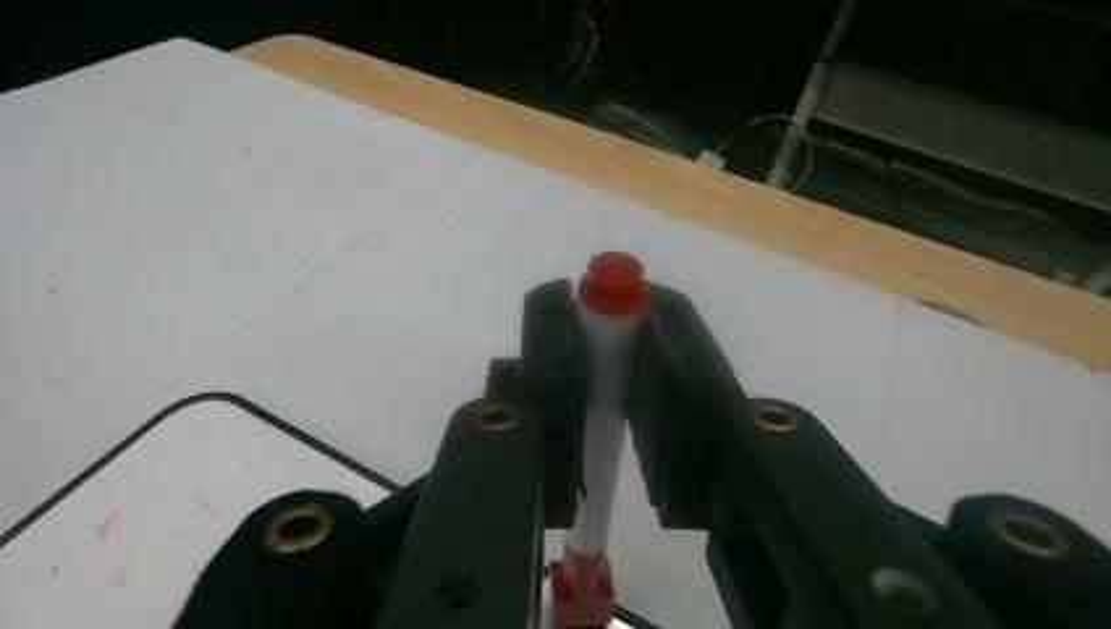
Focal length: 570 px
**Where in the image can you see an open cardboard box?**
I can't tell, because I don't see any open cardboard box.

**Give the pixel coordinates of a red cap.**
(611, 294)

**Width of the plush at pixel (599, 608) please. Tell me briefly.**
I don't see the plush anywhere in the frame.

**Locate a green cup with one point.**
I can't spot any green cup.

